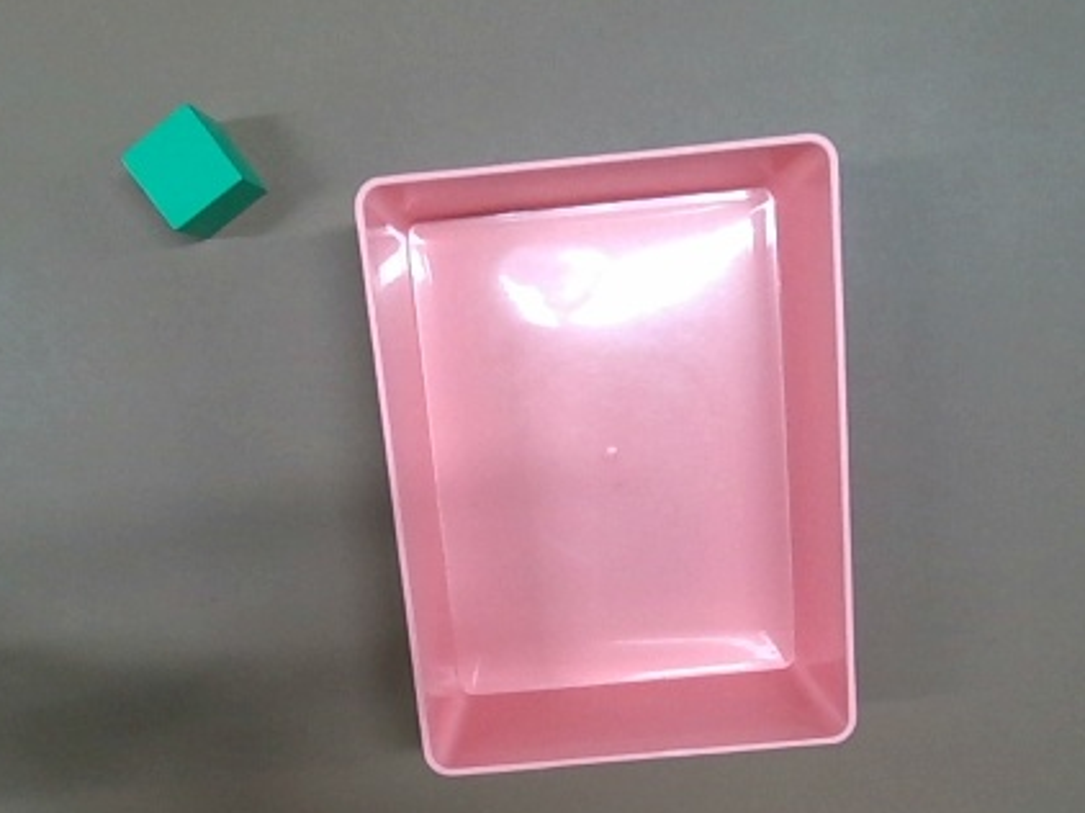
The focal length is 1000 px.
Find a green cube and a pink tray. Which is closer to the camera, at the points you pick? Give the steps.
Green cube: pixel (188, 168), depth ~ 53.7 cm
Pink tray: pixel (610, 330), depth ~ 59.9 cm
Comparison: 53.7 < 59.9
Closer to the camera: green cube
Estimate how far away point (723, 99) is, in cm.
56.9
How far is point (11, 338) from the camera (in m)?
0.608
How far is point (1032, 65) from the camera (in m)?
0.562
